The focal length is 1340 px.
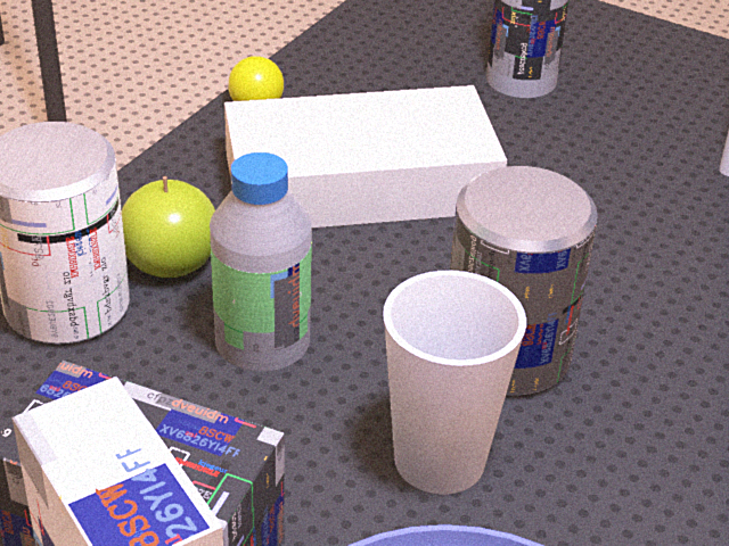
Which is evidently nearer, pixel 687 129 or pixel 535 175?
pixel 535 175

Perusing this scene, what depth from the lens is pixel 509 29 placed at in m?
0.96

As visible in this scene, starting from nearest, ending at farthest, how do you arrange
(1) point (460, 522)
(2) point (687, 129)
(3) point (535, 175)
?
(1) point (460, 522), (3) point (535, 175), (2) point (687, 129)

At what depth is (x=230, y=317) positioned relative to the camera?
74.2cm

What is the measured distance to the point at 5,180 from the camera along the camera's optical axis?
0.71 m

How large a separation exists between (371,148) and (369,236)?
0.06 m

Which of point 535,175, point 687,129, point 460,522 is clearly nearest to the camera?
point 460,522

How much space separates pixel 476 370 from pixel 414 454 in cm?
7.6

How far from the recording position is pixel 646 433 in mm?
734

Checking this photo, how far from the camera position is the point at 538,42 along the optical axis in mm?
964

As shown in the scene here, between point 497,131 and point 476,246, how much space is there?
27.9 cm

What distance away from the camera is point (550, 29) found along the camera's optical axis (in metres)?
0.96

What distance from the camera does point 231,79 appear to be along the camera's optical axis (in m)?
0.95

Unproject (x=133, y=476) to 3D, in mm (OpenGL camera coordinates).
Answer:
(-80, -70, -462)

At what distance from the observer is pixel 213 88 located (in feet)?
7.12

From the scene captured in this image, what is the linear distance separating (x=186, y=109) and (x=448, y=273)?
4.931 ft

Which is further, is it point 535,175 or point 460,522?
point 535,175

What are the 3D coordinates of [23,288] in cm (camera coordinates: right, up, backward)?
(-19.0, -0.9, -74.3)

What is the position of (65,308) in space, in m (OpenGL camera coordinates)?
(-0.168, -0.020, -0.750)

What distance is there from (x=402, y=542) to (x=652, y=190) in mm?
391

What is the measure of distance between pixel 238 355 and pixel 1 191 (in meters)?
0.16

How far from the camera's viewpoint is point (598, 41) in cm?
106.1
